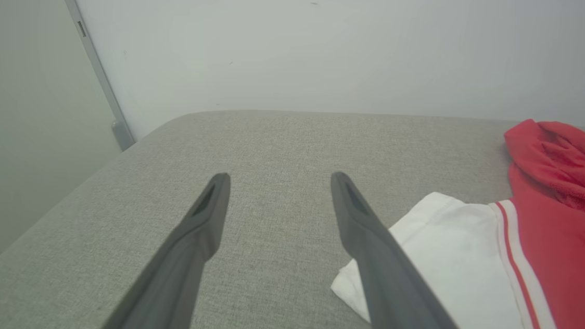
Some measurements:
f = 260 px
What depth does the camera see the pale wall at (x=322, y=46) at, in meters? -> 0.574 m.
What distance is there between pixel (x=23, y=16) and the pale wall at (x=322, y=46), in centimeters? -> 65.5 cm.
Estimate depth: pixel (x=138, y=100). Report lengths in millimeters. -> 765 mm.
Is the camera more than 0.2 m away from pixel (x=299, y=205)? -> Yes.
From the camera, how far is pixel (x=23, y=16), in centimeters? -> 49.9 cm.
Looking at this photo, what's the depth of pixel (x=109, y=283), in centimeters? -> 20.4 cm.
